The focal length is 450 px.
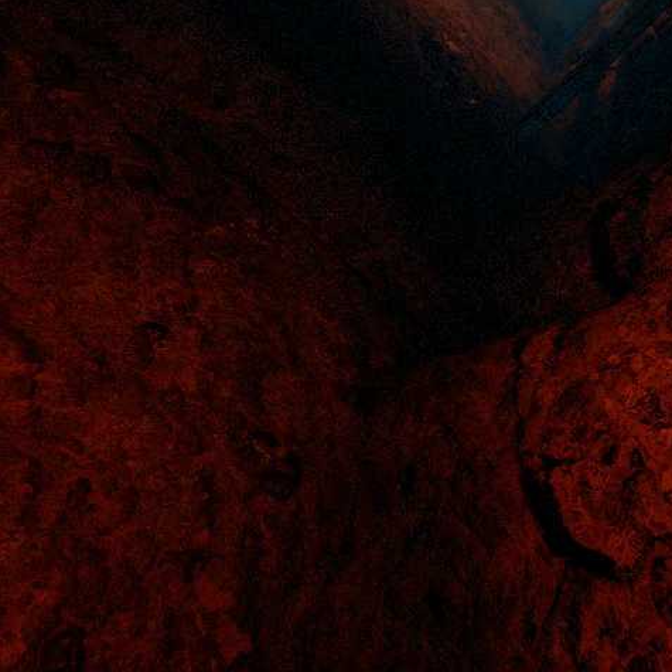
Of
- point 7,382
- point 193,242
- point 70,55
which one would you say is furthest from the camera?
point 70,55

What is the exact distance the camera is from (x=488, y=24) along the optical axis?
7674 millimetres

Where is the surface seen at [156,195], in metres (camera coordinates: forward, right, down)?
(2.28, -0.86, -0.67)

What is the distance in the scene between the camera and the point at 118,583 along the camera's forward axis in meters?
1.47

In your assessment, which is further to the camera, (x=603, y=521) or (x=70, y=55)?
(x=70, y=55)

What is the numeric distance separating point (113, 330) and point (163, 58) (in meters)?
1.89

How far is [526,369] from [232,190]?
1.83 metres

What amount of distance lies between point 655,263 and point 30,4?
138 inches

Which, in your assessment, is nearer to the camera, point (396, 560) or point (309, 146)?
point (396, 560)

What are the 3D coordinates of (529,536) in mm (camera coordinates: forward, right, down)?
(1544, 692, 720)

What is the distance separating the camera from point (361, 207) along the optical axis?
3113 millimetres

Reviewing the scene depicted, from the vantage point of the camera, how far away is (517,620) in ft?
4.80

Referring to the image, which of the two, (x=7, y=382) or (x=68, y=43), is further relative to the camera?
(x=68, y=43)

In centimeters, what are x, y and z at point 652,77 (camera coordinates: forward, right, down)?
(565, 400, -324)

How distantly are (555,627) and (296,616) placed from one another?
91 centimetres

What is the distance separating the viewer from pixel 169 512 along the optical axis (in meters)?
1.65

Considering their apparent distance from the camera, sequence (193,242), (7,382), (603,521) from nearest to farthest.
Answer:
(603,521)
(7,382)
(193,242)

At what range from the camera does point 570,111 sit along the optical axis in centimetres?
694

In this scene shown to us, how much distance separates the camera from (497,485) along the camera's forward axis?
1677mm

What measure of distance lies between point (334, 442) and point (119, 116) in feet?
6.52

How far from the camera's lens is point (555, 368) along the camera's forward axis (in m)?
1.77

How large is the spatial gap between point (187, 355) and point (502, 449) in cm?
136

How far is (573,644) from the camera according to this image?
129cm
